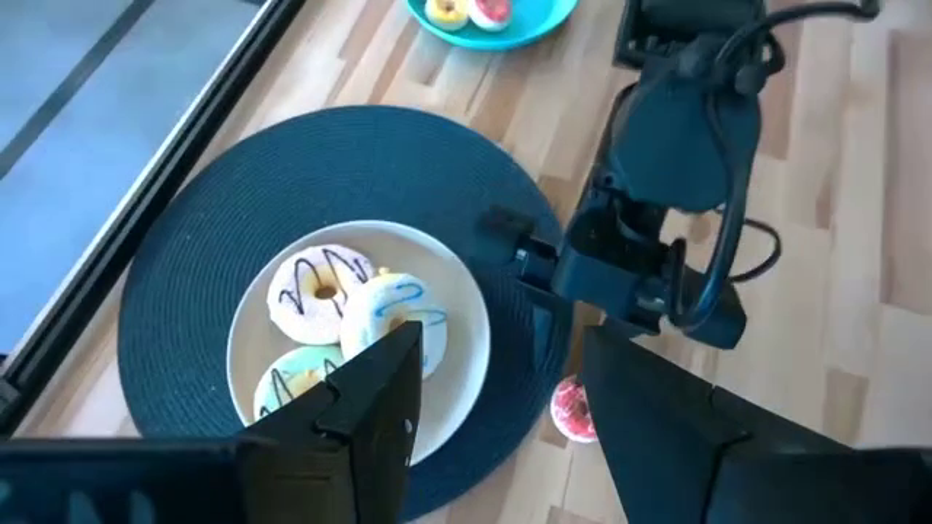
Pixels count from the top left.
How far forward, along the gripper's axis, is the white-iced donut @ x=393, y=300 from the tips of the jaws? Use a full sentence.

In the pointing direction, the distance still to close between the jaws and the white-iced donut @ x=393, y=300 is 221 millimeters.

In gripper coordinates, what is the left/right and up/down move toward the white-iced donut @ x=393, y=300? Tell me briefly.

You'd move 66 millimeters left and 86 millimeters down.

